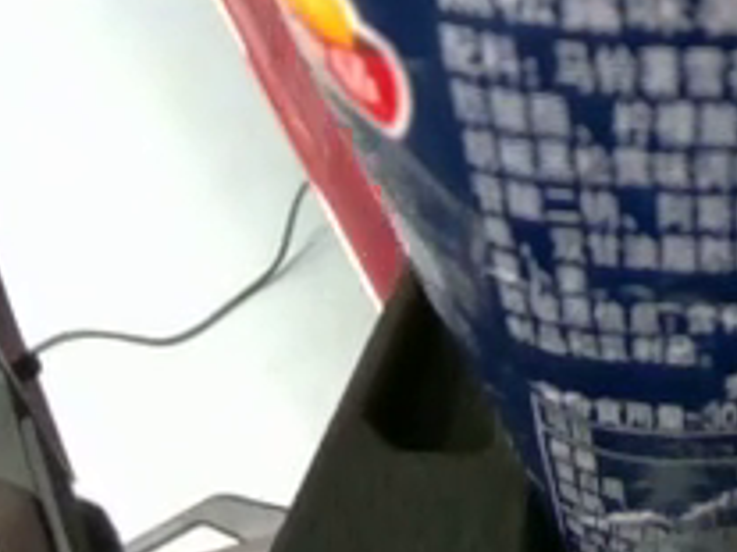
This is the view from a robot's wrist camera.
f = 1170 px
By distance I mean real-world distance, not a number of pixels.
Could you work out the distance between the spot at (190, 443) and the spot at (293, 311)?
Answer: Straight-line distance, the spot at (190, 443) to the spot at (293, 311): 15.4 cm.
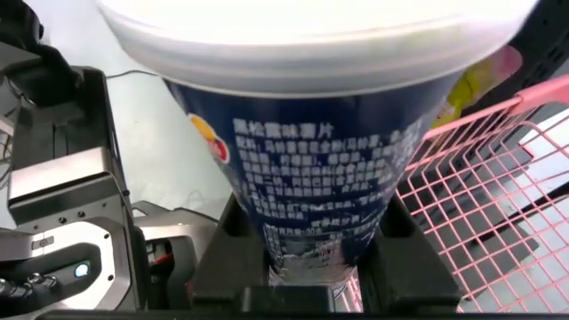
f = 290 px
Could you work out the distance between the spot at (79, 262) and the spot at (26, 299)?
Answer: Straight-line distance, the spot at (79, 262) to the spot at (26, 299): 6.1 cm.
